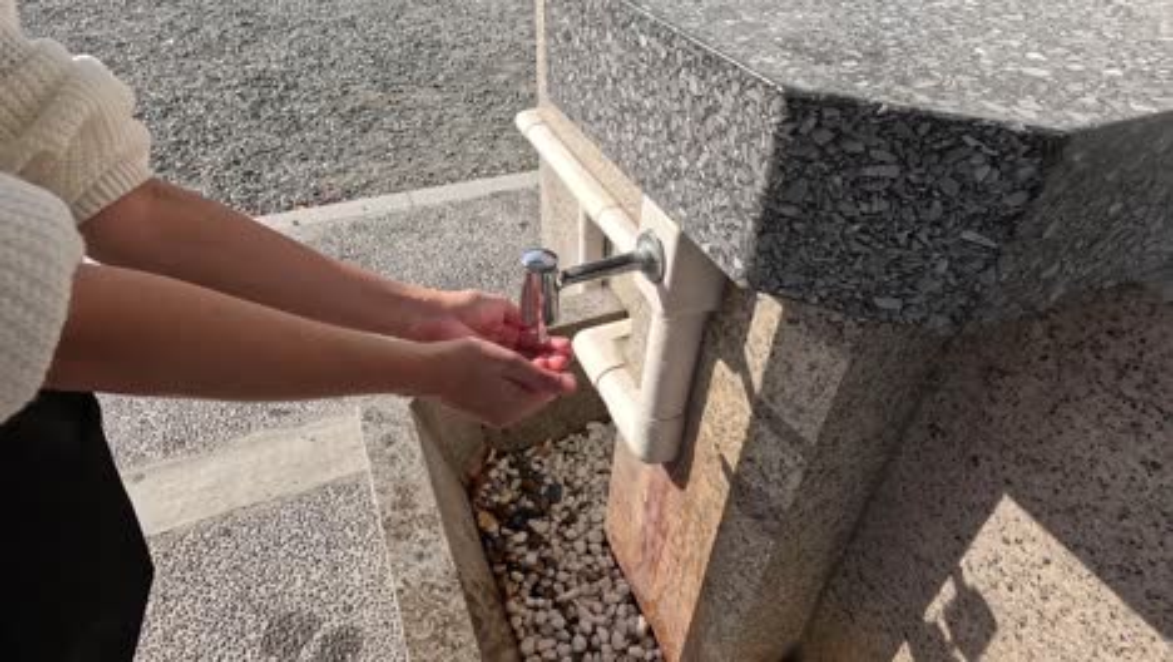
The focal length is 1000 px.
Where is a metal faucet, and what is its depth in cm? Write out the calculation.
Position in the image: (557, 279)
Endpoints: (522, 302), (662, 246)
Size in pixels = sqrt((662 - 522)**2 + (302 - 246)**2) = 151 px
True size ~ 14.1 cm
Depth = focal length * true size / size in pixels = 1000 * 14.1 / 151 = 93.4 cm
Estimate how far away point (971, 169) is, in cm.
59.3
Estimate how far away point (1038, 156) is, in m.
0.579
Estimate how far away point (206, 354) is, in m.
0.674
